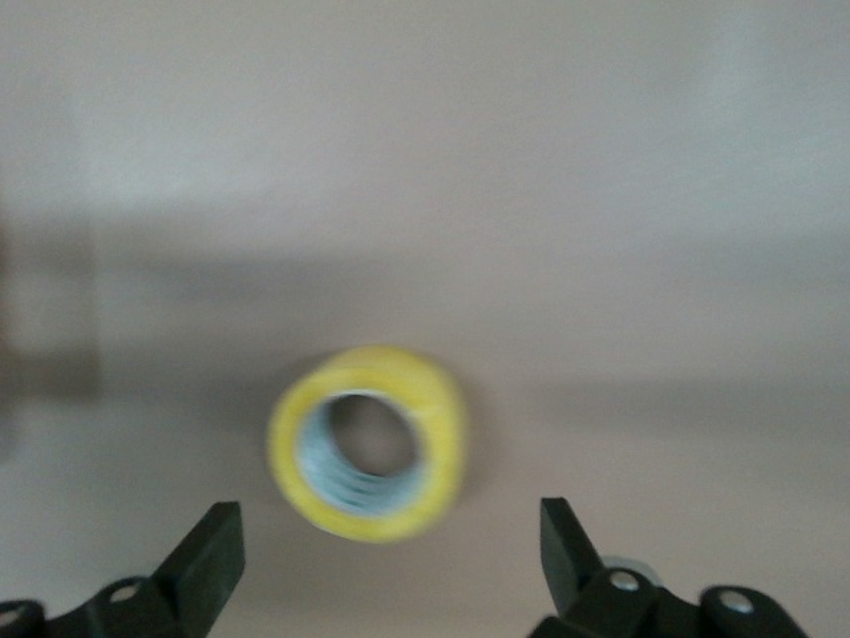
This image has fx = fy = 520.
Does the tape at pixel (361, 505) lie left or right of the jaws? Use a full sentence. To bring the tool in line with the tape at pixel (361, 505), nudge it left.
Quick check: fingertips to the tape at pixel (361, 505), along the approach axis, how far? Measure in millimetres. Use a full sentence. The gripper's remaining advance to be level with the tape at pixel (361, 505) is 112 millimetres.
